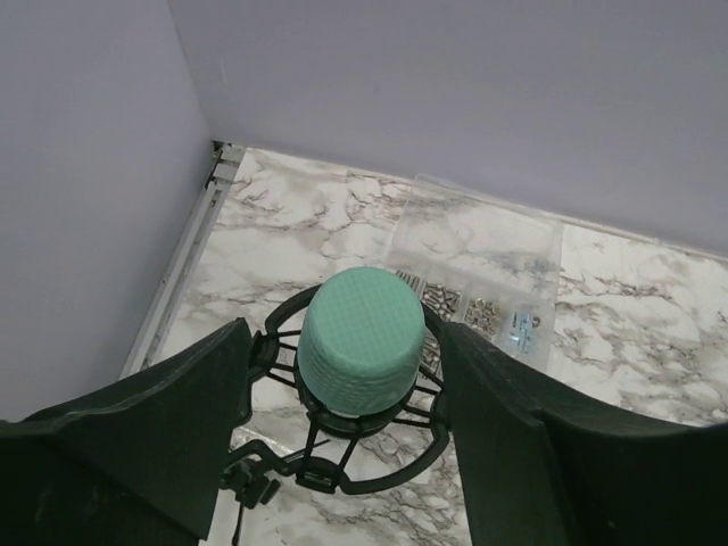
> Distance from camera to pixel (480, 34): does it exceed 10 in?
yes
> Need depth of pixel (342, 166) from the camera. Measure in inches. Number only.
23.3
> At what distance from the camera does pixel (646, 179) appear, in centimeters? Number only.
51.6
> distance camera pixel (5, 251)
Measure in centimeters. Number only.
30.5
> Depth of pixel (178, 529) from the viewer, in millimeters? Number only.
90
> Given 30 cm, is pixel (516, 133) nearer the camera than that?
no
